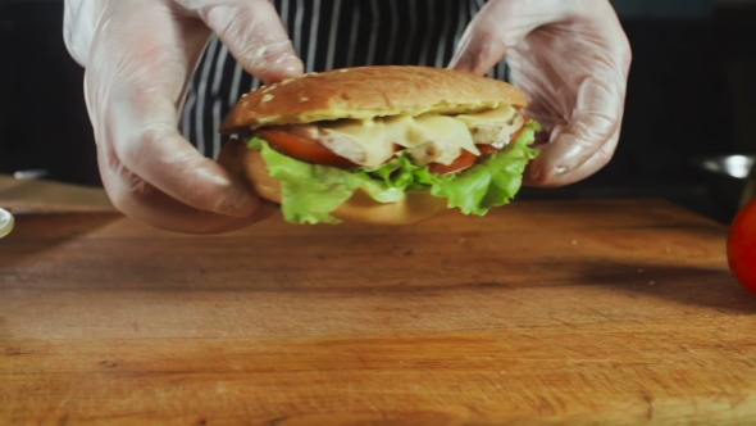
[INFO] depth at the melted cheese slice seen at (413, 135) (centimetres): 48.9
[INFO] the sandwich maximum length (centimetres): 12.8
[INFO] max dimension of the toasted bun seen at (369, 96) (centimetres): 11.9
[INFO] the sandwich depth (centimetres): 48.4
